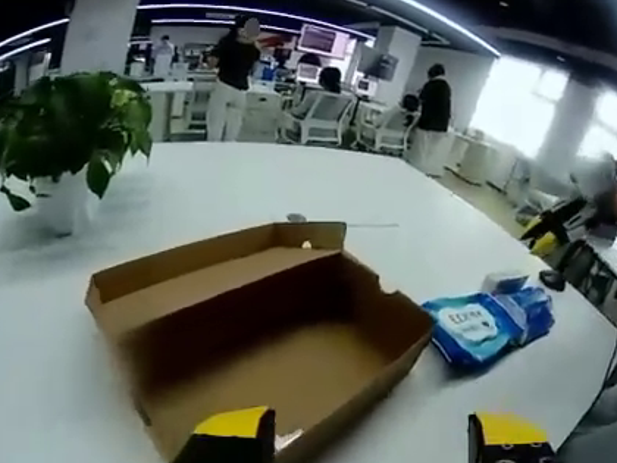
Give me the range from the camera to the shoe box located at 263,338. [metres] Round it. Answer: Depth: 0.35 m.
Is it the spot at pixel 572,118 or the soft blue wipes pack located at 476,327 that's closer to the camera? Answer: The soft blue wipes pack located at 476,327 is nearer.
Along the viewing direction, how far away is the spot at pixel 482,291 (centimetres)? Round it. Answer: Around 48 cm.
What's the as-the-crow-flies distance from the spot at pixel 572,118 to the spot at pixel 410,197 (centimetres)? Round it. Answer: Best guess: 419 cm.
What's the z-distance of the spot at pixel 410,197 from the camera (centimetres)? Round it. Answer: About 90 cm from the camera.
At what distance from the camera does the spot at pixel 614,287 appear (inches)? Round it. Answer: I'd estimate 49 in.
